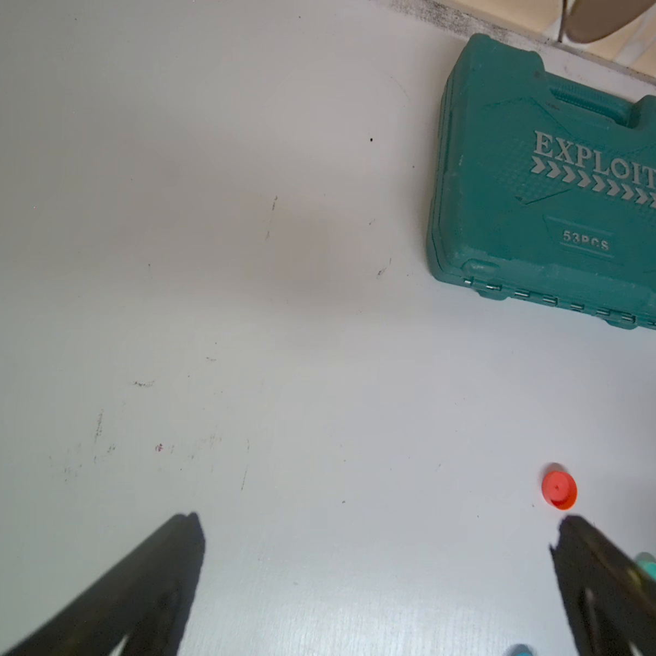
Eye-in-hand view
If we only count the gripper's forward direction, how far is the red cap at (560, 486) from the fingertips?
144 millimeters
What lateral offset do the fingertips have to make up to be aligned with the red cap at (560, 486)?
145 millimeters right
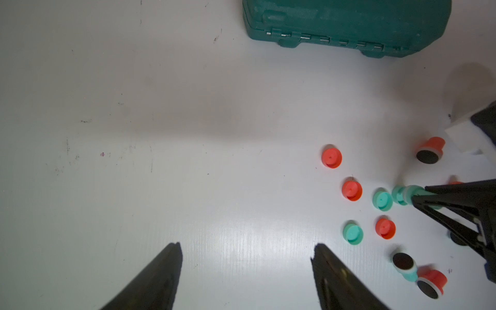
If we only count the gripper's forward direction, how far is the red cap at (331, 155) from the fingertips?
153 millimeters
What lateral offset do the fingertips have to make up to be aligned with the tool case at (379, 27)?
152 millimeters right
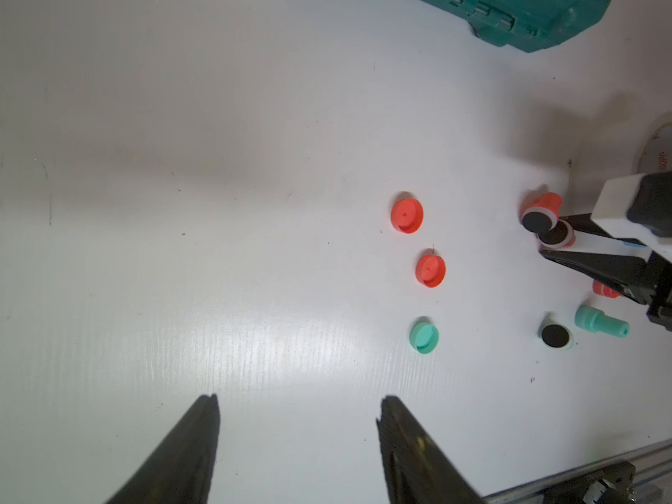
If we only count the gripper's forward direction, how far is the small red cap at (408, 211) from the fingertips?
157 millimeters
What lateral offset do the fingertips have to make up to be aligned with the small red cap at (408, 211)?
89 millimeters right
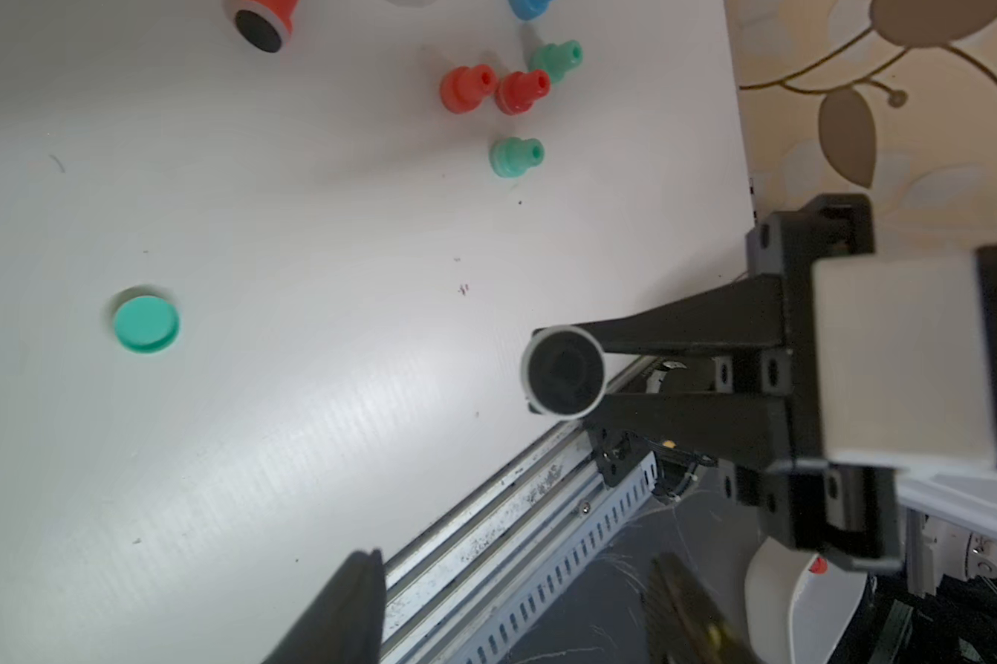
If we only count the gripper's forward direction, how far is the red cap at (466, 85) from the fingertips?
280 millimeters
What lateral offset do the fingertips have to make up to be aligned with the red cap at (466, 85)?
32 millimeters left
